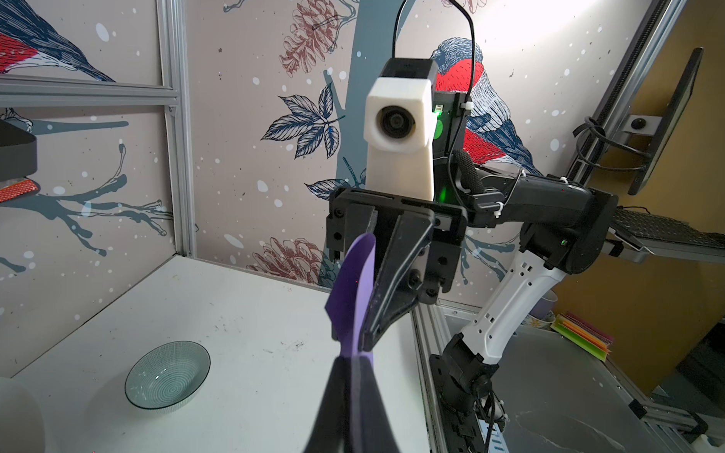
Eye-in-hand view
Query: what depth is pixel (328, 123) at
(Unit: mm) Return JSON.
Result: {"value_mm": 655}
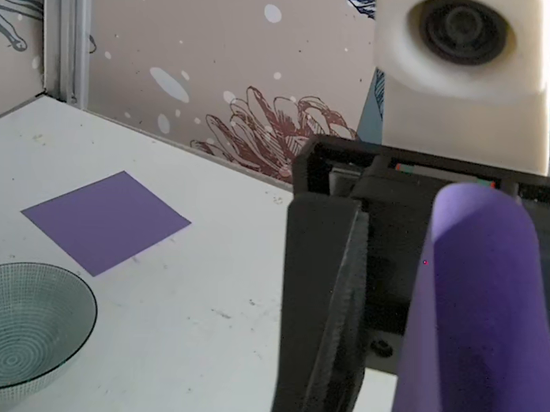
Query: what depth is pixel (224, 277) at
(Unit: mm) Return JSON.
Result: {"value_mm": 631}
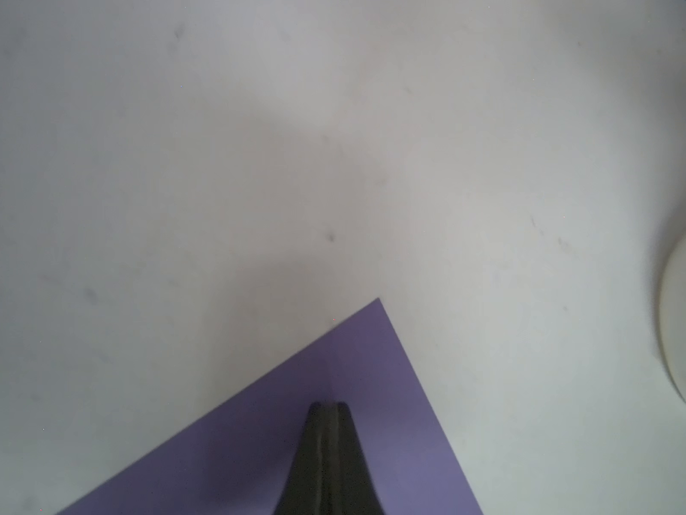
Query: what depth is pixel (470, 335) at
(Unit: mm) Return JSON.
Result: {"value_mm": 120}
